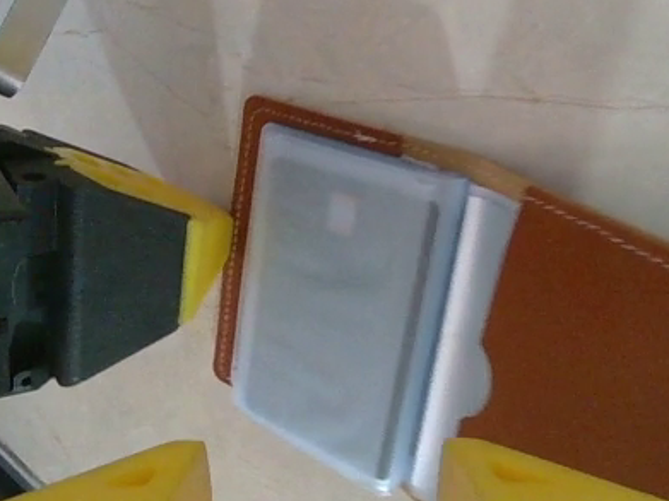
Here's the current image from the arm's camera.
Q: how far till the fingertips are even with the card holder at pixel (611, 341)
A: 5.8 centimeters
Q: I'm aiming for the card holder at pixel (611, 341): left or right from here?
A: Right
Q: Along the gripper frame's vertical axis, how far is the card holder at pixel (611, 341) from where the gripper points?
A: Down by 2.0 centimeters
